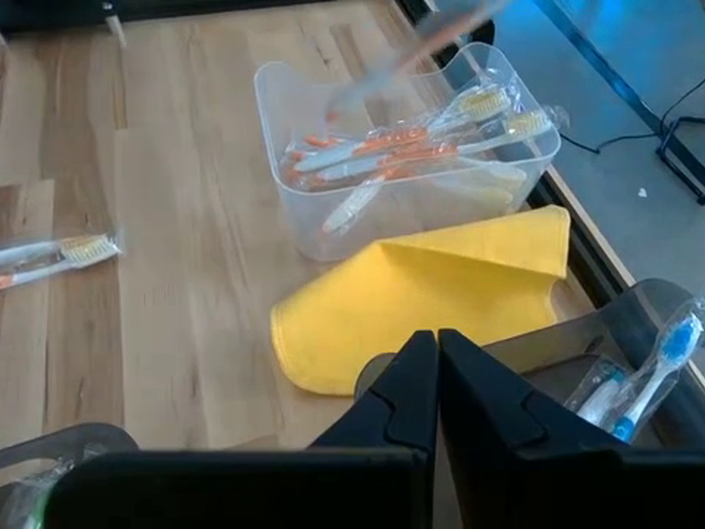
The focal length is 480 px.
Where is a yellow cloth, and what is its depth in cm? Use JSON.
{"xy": [464, 278], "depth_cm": 32.8}
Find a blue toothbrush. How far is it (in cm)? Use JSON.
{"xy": [679, 344], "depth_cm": 24.4}
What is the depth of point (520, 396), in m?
0.07
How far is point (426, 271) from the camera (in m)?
0.33
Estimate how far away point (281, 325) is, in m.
0.28
